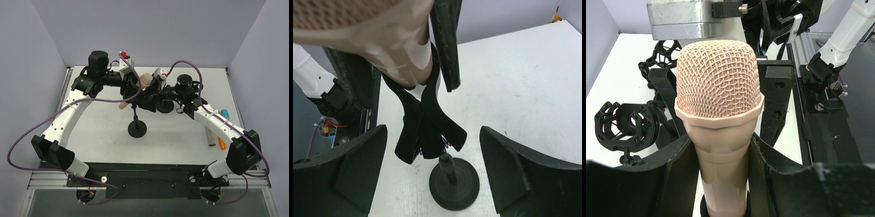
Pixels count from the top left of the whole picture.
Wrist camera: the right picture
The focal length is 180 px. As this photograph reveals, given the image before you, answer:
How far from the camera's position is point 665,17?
0.110m

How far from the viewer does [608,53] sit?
2.344 feet

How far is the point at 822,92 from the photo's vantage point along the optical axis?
0.593 meters

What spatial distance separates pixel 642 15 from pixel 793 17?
729 mm

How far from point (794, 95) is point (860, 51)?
14.87 inches

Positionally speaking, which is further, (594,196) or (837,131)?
(837,131)

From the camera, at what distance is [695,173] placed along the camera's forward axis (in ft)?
0.360

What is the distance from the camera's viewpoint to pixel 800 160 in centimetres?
49.8

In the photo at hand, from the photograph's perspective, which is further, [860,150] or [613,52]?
[613,52]

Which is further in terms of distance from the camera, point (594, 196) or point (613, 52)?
point (613, 52)

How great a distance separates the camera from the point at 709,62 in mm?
78

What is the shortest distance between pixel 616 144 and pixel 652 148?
0.733 feet

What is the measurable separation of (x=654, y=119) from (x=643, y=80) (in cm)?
38.4

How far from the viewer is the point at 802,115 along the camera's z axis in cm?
56.8

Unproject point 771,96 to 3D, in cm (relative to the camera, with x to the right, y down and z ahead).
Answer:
(3.7, -1.2, 15.5)

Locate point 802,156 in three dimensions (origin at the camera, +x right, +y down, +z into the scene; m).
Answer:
(0.210, 0.131, 0.508)

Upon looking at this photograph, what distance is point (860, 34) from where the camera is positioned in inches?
15.57
